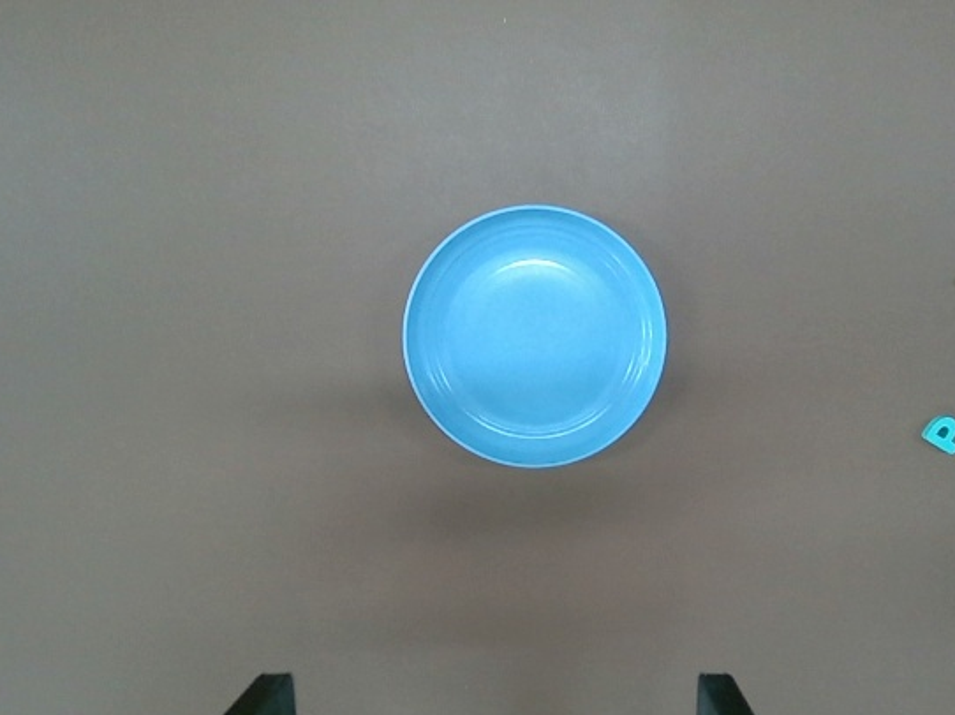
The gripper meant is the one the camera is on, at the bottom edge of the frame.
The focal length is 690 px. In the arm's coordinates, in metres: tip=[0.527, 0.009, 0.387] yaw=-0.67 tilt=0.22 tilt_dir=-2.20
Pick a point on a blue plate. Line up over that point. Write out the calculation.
Blue plate: pixel (533, 324)
Spot straight below the gripper: (523, 362)
Error right in the image: about 0.008 m
Error up in the image: about 0.028 m
Image right, in the arm's axes = (cos(yaw), sin(yaw)) = (cos(-0.67), sin(-0.67)) = (0.784, -0.621)
Image up, in the arm's axes = (-sin(yaw), cos(yaw)) = (0.621, 0.784)
Move = error right * image right + error up * image up = 0.008 * (0.784, -0.621) + 0.028 * (0.621, 0.784) = (0.024, 0.017) m
Target = tip + move = (0.527, 0.009) + (0.024, 0.017) = (0.551, 0.026) m
Length of the move = sqrt(0.024^2 + 0.017^2) = 0.029 m
Lined up before moving (within 0.02 m)? 0.029 >= 0.02, so no
